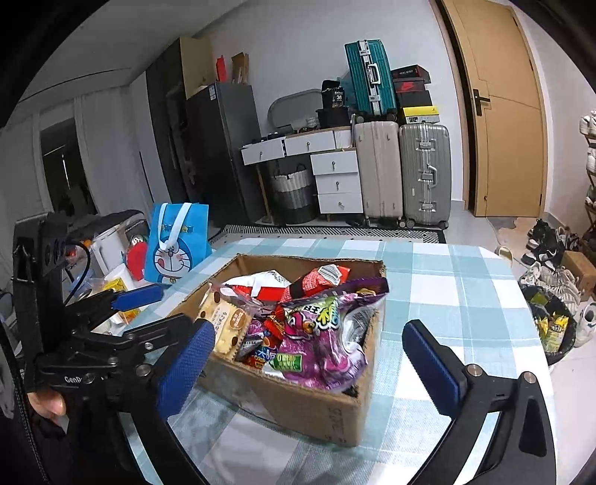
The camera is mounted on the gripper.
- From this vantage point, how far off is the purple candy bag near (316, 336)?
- 15.2 cm
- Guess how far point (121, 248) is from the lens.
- 82.3 cm
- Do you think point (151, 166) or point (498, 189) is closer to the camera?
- point (498, 189)
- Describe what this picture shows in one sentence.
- An open cardboard box full of packaged snacks sits on a checked tablecloth between two black gripper jaws with blue pads, in a room with suitcases, a white desk and a wooden door behind it.
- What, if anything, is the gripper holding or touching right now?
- Nothing; its jaws are open.
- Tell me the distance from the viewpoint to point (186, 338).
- 8.2 cm
